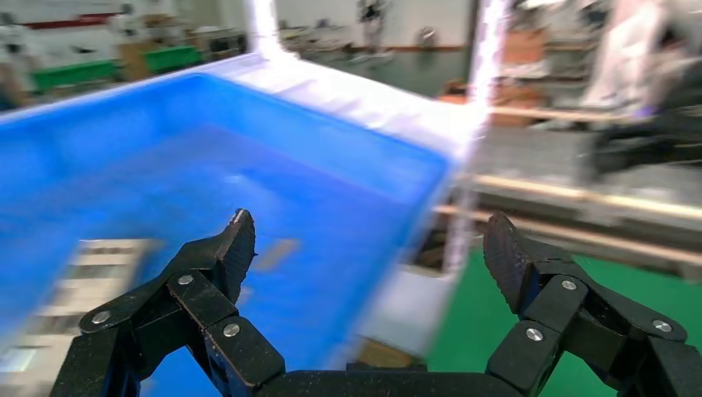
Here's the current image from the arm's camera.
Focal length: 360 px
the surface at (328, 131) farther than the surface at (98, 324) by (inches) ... 12.7
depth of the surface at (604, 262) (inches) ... 28.0
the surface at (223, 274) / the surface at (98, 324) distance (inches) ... 1.5
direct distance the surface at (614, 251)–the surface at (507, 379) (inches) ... 40.1
